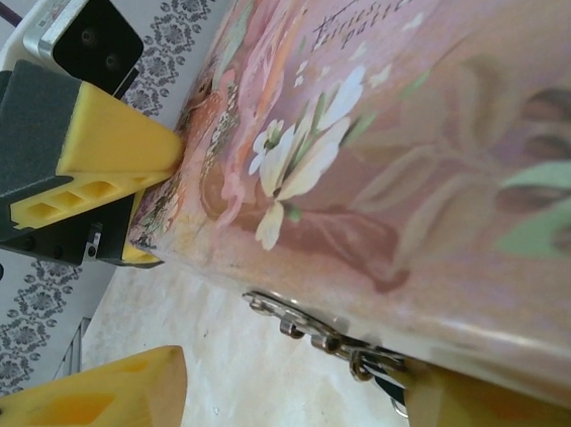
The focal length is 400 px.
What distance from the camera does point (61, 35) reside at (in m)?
0.184

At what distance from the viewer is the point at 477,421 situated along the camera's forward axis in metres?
0.059

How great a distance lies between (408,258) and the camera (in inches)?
1.54

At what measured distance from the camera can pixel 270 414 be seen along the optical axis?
0.180 meters

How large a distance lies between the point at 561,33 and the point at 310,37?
61 millimetres

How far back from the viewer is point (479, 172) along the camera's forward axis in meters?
0.036

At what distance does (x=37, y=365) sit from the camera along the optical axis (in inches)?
25.35

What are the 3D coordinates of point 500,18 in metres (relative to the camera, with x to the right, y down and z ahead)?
(0.023, -0.021, 0.042)

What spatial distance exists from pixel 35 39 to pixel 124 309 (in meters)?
0.347

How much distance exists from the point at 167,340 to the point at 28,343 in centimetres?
45.7

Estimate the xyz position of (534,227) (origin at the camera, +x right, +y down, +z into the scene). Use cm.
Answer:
(1.9, 0.1, 3.0)

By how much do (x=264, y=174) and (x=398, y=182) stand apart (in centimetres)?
3.7

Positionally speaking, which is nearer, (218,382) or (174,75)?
(218,382)

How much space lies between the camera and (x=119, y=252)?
0.660ft

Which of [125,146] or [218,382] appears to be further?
[218,382]

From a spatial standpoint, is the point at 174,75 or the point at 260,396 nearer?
the point at 260,396

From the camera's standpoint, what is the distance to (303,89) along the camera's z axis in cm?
8.0
